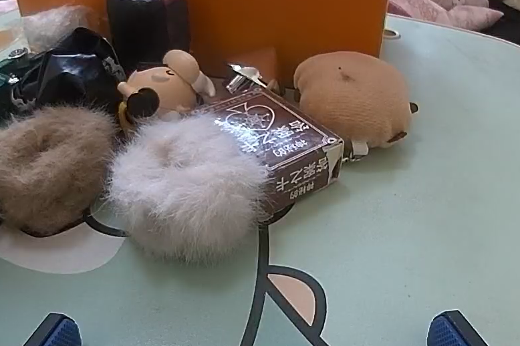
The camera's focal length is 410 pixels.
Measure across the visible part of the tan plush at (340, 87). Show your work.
Physical size ≈ 5.6 cm
Endpoints: (297, 66), (410, 123)
Apparent size = √((410 - 297)² + (123 - 66)²) = 127 px
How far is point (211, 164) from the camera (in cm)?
12.7
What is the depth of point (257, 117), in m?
0.159
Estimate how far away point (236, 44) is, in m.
0.208
